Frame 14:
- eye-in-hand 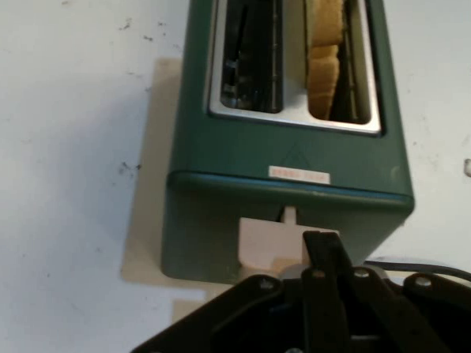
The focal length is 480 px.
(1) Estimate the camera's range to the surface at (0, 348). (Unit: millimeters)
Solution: 321 mm
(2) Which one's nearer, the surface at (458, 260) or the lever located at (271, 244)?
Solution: the lever located at (271, 244)
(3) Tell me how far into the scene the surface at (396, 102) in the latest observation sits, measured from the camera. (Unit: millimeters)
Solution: 271 mm
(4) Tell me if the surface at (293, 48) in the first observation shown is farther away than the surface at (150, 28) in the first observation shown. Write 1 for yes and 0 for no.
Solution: 0
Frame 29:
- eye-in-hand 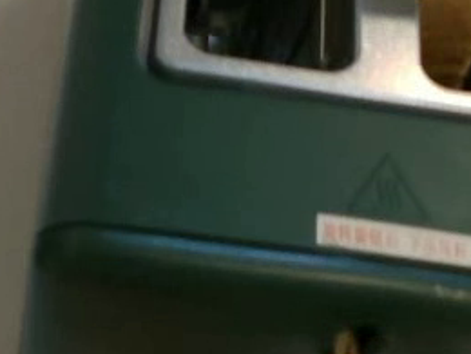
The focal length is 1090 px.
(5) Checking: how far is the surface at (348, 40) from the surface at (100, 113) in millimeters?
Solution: 55 mm
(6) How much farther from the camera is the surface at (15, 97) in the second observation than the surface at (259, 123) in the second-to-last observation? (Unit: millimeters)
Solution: 143 mm
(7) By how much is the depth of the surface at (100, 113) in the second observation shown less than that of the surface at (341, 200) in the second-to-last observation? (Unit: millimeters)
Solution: 31 mm
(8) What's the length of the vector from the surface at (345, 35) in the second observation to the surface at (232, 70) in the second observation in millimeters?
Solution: 30 mm
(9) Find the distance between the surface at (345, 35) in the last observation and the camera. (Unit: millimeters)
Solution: 230 mm
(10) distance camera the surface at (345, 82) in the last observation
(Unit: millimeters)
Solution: 215 mm
